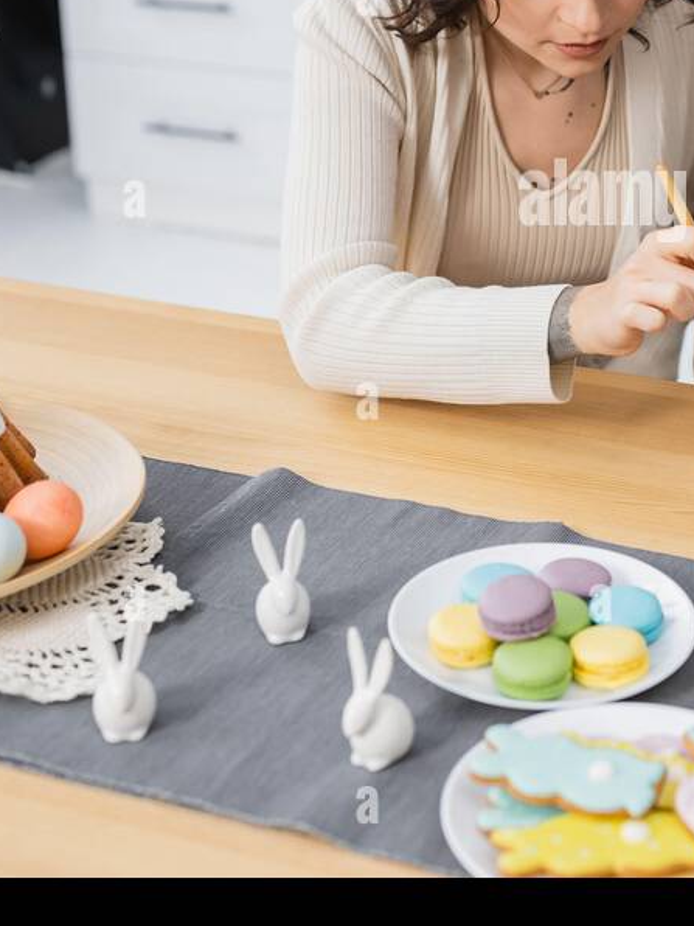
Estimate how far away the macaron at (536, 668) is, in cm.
106.2
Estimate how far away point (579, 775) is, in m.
0.952
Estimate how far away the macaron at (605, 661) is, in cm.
108.0
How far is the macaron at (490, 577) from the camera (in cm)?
116.3
